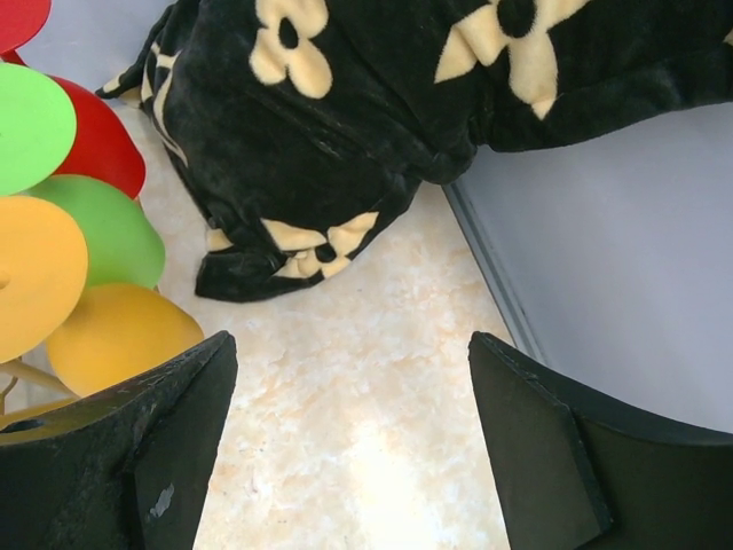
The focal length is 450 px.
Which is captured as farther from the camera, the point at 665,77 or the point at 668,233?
the point at 668,233

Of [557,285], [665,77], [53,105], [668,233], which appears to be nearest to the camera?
[53,105]

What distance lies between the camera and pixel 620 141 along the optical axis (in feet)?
1.406

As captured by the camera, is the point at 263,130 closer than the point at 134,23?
Yes

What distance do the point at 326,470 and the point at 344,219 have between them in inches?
10.91

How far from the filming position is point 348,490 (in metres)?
0.486

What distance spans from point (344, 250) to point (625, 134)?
1.013 feet

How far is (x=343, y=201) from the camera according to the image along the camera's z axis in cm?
48.2

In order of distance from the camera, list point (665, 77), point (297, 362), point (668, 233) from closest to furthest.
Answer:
1. point (665, 77)
2. point (668, 233)
3. point (297, 362)

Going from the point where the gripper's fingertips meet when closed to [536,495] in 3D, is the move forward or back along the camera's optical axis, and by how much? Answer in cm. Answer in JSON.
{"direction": "back", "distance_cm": 5.4}

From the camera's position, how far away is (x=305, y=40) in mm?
369

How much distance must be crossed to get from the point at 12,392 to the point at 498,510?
540 mm

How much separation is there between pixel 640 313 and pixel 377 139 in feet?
1.061

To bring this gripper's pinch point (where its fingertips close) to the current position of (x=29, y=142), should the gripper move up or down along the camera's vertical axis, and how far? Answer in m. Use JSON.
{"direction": "up", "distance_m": 0.083}

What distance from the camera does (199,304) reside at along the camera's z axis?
0.527 meters

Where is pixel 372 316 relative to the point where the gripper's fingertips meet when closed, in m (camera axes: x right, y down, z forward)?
(0.012, 0.027, 0.414)

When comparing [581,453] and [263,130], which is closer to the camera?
[581,453]

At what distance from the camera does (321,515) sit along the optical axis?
47.2 centimetres

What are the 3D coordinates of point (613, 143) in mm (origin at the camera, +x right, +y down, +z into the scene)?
(242, -132, 436)

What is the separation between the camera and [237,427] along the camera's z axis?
1.598 feet

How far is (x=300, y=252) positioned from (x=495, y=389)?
0.433 metres

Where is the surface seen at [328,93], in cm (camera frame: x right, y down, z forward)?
(-3.3, -16.0, 38.8)

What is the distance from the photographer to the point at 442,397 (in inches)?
21.38

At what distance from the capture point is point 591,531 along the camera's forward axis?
73 millimetres

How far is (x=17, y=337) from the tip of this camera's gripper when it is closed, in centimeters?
13.2

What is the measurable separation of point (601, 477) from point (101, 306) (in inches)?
10.15

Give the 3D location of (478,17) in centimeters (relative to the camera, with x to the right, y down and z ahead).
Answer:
(8.0, -18.6, 31.8)
